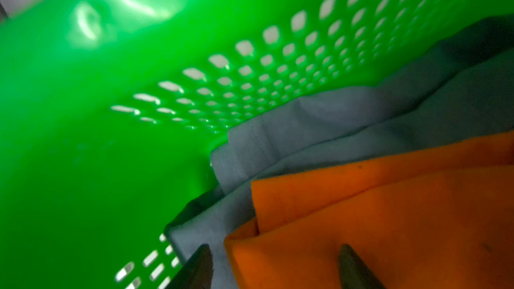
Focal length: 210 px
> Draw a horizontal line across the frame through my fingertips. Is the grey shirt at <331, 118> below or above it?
above
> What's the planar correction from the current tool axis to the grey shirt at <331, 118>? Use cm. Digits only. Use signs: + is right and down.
+3.3, -4.1
